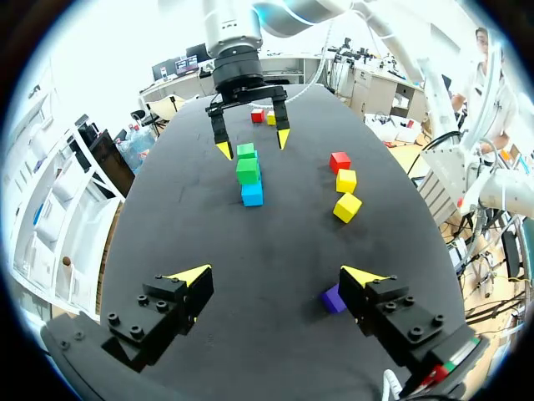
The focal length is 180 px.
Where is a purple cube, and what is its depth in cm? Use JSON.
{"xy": [332, 301], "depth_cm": 17.0}
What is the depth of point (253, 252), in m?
0.24
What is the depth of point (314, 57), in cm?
180.0
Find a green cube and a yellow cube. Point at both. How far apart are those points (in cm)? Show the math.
Green cube: pixel (247, 169), depth ≈ 25.8 cm
Yellow cube: pixel (347, 206), depth ≈ 24.6 cm
Gap in the image plane ≈ 15.9 cm
Depth gap = 25.8 - 24.6 = 1.2 cm
Straight-line distance = √(gap in the image plane² + depth gap²) = √(15.9² + 1.2²) = 15.9 cm
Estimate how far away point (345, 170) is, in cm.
28.8
